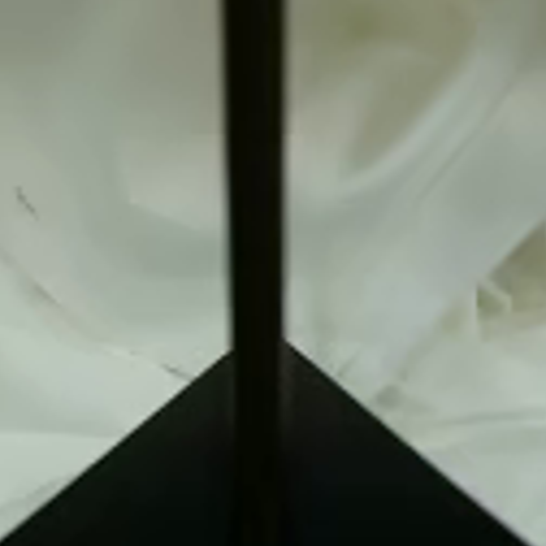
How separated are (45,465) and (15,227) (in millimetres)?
56

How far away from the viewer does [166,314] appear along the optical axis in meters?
0.255

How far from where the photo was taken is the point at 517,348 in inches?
10.79

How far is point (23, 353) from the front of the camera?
244 millimetres

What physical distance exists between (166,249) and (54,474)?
5.9 cm

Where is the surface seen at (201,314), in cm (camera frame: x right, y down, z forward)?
(-1.8, 1.0, 25.7)

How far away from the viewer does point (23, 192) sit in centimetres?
24.4

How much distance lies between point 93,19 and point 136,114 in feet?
0.086

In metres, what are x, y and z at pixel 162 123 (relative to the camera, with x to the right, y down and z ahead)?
(-0.027, -0.037, 0.253)

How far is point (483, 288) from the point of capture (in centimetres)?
28.5

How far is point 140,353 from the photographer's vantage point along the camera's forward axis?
253mm

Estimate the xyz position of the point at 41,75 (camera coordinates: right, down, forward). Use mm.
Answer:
(-56, -48, 248)

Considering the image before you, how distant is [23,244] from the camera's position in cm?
24.4

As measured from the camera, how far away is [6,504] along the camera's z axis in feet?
0.778

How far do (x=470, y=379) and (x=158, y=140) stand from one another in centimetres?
9.9

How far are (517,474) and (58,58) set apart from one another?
156 millimetres

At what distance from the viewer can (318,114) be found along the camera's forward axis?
270 millimetres
